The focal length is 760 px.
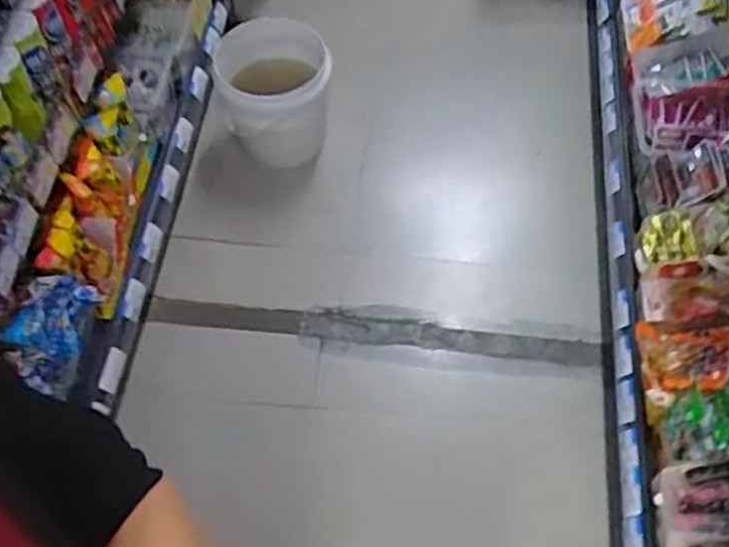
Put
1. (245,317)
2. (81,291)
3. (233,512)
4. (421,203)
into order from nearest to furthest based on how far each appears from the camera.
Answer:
(81,291) < (233,512) < (245,317) < (421,203)

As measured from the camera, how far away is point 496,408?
5.020 ft

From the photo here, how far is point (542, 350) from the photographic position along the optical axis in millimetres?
1571

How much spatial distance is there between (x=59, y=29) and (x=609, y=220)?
1.10 metres

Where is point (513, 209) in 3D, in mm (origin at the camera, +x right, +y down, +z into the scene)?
(363, -157, 1854)

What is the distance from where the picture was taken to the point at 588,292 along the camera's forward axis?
62.59 inches

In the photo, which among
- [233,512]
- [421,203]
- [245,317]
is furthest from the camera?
[421,203]

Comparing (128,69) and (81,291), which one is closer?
(81,291)

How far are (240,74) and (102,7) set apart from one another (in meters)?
0.44

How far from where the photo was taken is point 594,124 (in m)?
1.90

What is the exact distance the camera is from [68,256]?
141.1 centimetres

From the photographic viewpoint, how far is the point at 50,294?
4.324 ft

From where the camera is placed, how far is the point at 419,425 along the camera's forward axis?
5.062 ft

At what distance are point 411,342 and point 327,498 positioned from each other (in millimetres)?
360

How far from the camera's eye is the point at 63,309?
135.5 centimetres

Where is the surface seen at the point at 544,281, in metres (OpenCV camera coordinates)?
(0.398, 0.018, 1.672)

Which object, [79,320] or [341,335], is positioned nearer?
[79,320]

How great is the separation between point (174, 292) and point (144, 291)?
0.16m

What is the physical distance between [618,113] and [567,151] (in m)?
0.21

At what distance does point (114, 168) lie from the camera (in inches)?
60.95

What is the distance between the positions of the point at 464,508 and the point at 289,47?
1128 mm

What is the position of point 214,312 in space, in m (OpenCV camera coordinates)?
(-0.332, 0.088, 1.708)

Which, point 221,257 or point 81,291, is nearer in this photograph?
point 81,291
